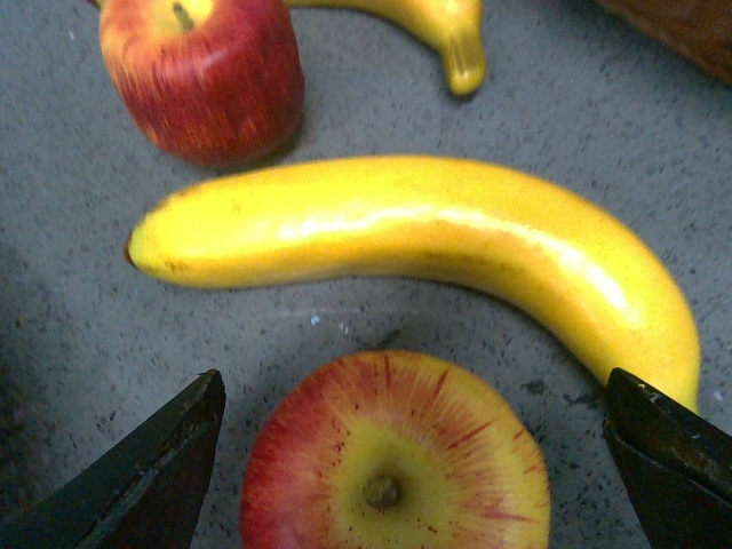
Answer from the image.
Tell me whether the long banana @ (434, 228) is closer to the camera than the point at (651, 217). yes
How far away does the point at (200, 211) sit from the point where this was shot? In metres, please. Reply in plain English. The camera is separated from the point at (200, 211) by 0.146 m.
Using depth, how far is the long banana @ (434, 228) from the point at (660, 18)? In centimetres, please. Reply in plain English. The distance of the long banana @ (434, 228) from the point at (660, 18) is about 16.0 cm.
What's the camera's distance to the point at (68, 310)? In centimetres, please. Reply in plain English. The camera sees the point at (68, 310) at a depth of 17.3 cm.
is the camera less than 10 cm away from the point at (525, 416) no
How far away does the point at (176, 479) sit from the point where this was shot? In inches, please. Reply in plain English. The point at (176, 479) has a depth from the camera of 3.1 in.
